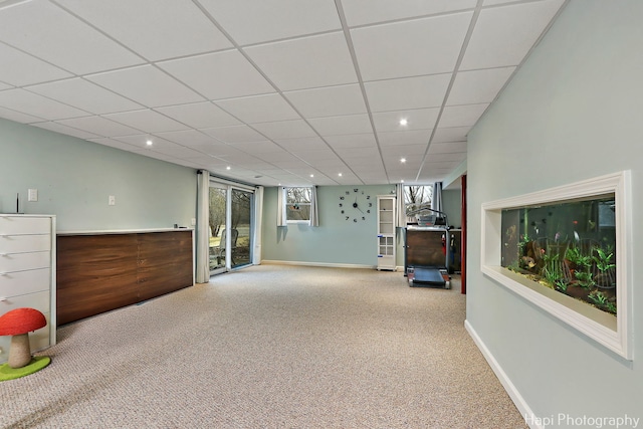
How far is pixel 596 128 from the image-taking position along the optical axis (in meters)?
1.22

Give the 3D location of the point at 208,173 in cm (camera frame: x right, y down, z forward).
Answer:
(-236, -86, 597)

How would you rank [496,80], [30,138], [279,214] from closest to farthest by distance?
[496,80] → [30,138] → [279,214]

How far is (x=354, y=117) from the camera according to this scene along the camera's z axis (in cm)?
290

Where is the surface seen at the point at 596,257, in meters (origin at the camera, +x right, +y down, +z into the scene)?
(1.41, 0.22, 1.46)

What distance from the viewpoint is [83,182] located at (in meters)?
3.83

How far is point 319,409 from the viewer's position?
6.55ft

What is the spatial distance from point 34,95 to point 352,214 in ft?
21.9

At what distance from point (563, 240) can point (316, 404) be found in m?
2.00

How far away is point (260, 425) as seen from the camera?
1.83 meters

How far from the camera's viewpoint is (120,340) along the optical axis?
10.2 ft

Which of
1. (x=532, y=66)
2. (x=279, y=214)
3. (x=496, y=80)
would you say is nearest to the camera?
(x=532, y=66)

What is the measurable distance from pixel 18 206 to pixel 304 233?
20.0 ft

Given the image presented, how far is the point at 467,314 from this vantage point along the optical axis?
11.4 feet

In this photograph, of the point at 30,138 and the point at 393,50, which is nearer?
the point at 393,50

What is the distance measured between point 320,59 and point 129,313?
4.13 metres

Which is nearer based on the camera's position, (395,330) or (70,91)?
(70,91)

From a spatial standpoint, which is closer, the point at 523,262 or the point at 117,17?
the point at 117,17

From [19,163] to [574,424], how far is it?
5.12 m

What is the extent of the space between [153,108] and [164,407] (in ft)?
8.20

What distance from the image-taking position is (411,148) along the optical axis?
13.4ft

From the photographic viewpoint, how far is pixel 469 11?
143 centimetres

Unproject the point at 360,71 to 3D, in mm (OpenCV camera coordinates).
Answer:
(275, -1013, 2029)
